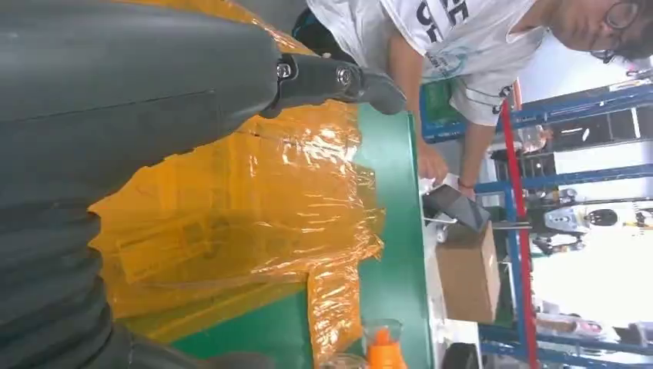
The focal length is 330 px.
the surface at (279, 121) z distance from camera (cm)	37.7
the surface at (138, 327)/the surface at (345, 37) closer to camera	surface at (138, 327)
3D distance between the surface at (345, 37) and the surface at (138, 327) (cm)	75.7
